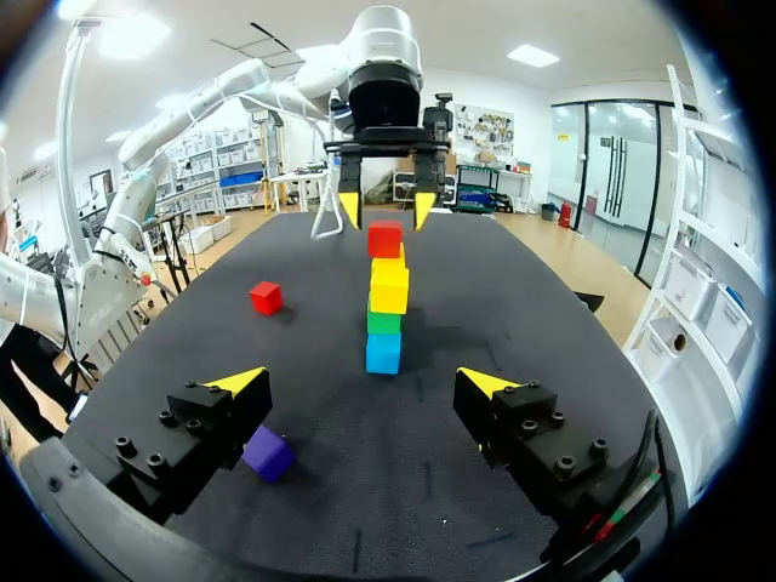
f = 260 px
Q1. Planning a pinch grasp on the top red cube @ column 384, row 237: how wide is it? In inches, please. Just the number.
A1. 1.2

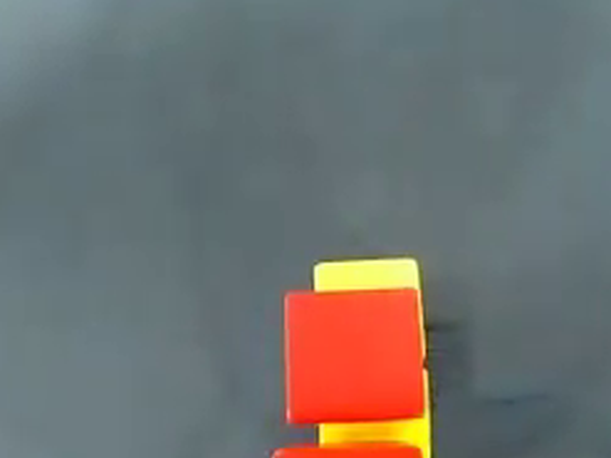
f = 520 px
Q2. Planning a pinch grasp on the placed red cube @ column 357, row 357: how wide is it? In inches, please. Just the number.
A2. 1.2

